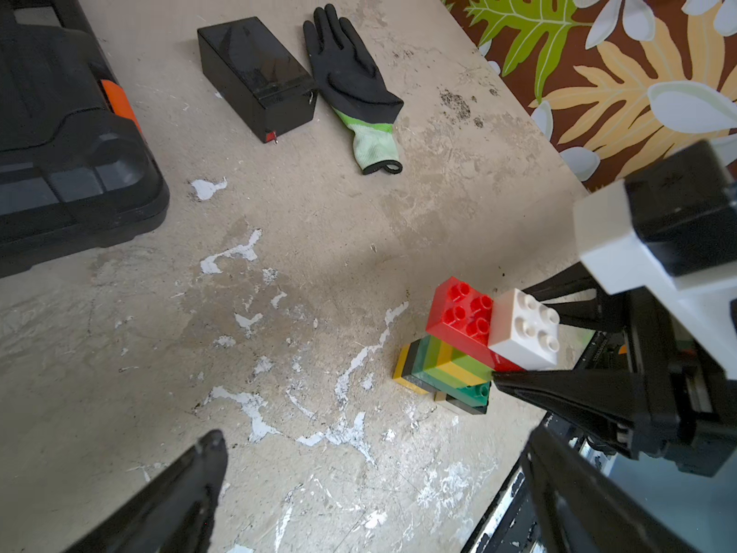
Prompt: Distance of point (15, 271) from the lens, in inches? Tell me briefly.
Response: About 8.7 in from the camera.

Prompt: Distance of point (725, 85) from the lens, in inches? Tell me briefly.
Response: About 15.9 in from the camera.

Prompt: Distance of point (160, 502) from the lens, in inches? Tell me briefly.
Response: About 2.8 in from the camera.

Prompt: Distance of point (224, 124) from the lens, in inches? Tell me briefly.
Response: About 12.8 in from the camera.

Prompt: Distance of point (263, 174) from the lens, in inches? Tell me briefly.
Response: About 12.6 in from the camera.

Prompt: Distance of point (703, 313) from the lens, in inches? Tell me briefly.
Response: About 4.5 in from the camera.

